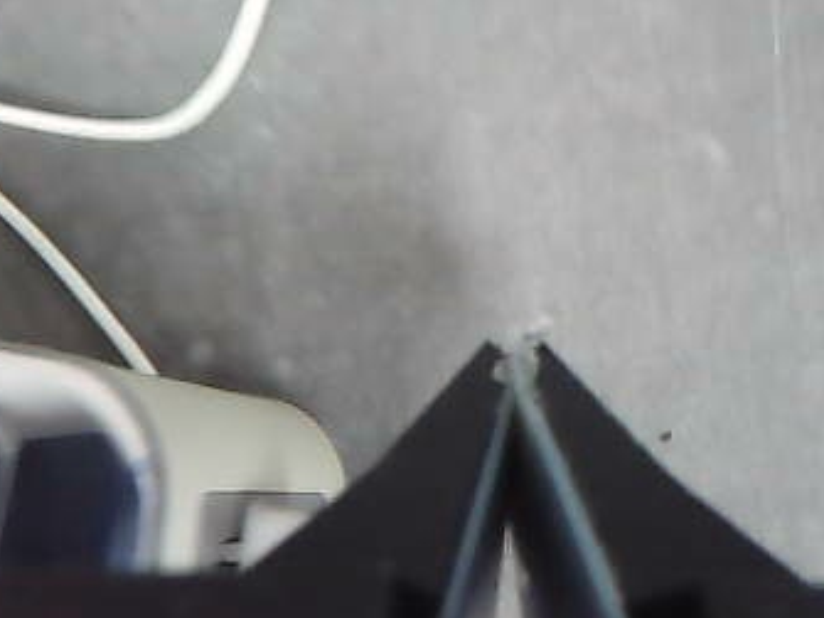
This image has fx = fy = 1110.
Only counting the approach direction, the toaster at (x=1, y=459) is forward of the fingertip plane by 14.1 cm.
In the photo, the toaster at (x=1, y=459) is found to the left of the gripper.
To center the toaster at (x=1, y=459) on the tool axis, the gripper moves 14.6 cm to the left and 11.8 cm down.
